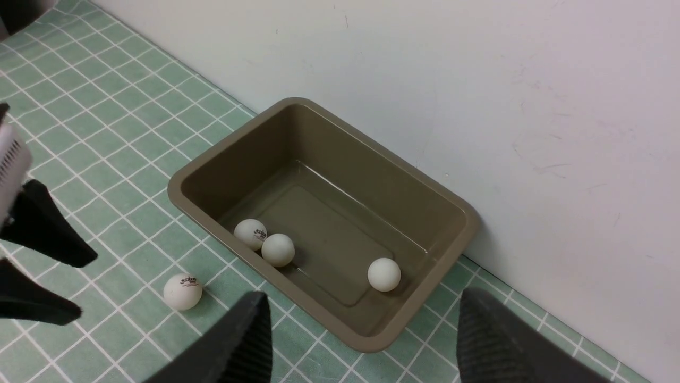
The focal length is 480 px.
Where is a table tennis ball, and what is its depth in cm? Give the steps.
Pixel: (383, 269)
Endpoints: (367, 275), (400, 275)
Size in pixels = 400 - 367 = 33 px
Physical size ≈ 3.9 cm
Depth = focal length · physical size / size in pixels = 480 · 3.9 / 33 = 56.7 cm
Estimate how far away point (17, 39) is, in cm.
77.3
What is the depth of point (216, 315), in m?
0.548
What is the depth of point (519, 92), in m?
0.446
